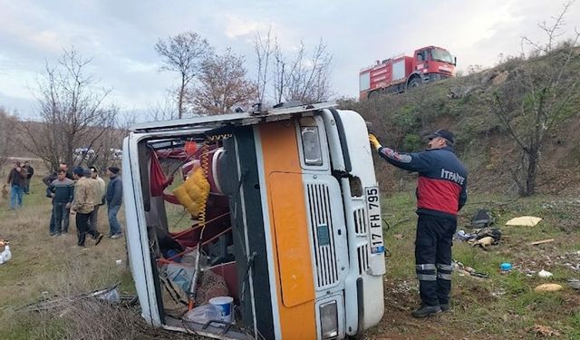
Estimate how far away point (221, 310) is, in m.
3.568
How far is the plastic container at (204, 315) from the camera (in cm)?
358.0
